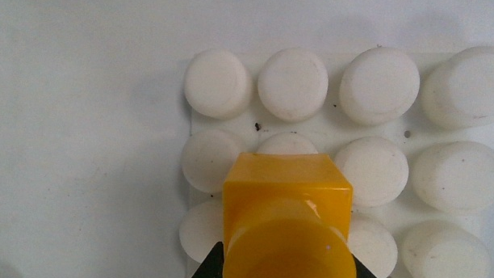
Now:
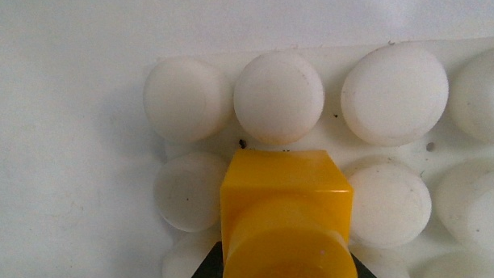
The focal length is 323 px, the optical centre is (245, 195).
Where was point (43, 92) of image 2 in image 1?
[95, 69]
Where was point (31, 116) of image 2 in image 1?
[78, 88]
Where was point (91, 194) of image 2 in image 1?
[116, 162]
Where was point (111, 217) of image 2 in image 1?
[130, 185]
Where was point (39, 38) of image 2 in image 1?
[103, 26]
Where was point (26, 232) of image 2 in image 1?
[43, 191]
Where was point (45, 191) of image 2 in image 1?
[73, 155]
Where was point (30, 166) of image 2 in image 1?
[64, 131]
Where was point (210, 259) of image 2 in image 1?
on the gripper
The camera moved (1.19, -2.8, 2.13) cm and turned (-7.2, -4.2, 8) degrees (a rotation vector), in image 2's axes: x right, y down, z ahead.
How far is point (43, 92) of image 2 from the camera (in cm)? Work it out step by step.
Match in image 1: (95, 69)
Lens distortion: small
With the camera's turn undone = (95, 69) rotated by (7.2, 4.2, -8) degrees = (97, 46)
Disparity in x = 97 − 43 = 54 px
Pixels from centre = 97 − 245 = -148 px
Depth = (focal length × move right − pixels from centre × move ahead) / disparity = (323 × 1.19 − (-148) × 2.13) / 54 = (384.37 − (-315.24)) / 54 = 699.61 / 54 = 13.0 cm
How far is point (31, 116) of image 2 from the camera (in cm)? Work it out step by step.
Match in image 1: (78, 88)
Lens distortion: small
With the camera's turn undone = (78, 88) rotated by (7.2, 4.2, -8) degrees = (84, 69)
Disparity in x = 84 − 31 = 53 px
Pixels from centre = 84 − 245 = -161 px
Depth = (focal length × move right − pixels from centre × move ahead) / disparity = (323 × 1.19 − (-161) × 2.13) / 53 = (384.37 − (-342.93)) / 53 = 727.3 / 53 = 13.7 cm
